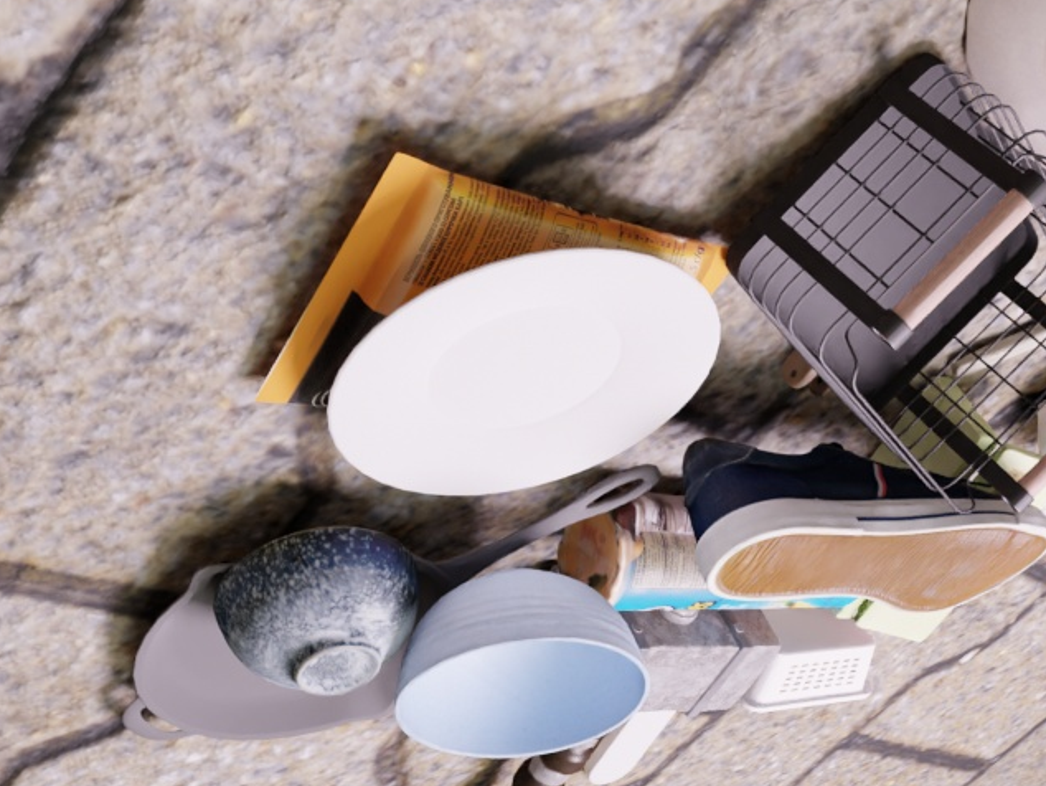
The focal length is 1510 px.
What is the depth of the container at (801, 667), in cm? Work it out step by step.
Edge pixels: (745, 694), (867, 694)
Actual size ≈ 9.5 cm
Size in pixels = 867 - 745 = 122 px
Depth = focal length * actual size / size in pixels = 1510 * 9.5 / 122 = 117.6 cm
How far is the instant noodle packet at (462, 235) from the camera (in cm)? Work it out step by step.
Edge pixels: (256, 396), (723, 259)
Actual size ≈ 25.6 cm
Size in pixels = sqrt((723 - 256)^2 + (396 - 259)^2) = 487 px
Depth = focal length * actual size / size in pixels = 1510 * 25.6 / 487 = 79.4 cm
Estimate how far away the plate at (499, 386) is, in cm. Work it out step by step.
Edge pixels: (331, 436), (716, 307)
Actual size ≈ 21.2 cm
Size in pixels = sqrt((716 - 331)^2 + (436 - 307)^2) = 406 px
Depth = focal length * actual size / size in pixels = 1510 * 21.2 / 406 = 78.8 cm
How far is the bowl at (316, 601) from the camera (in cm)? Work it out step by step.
Edge pixels: (213, 607), (421, 607)
Actual size ≈ 11.6 cm
Size in pixels = 421 - 213 = 208 px
Depth = focal length * actual size / size in pixels = 1510 * 11.6 / 208 = 84.2 cm
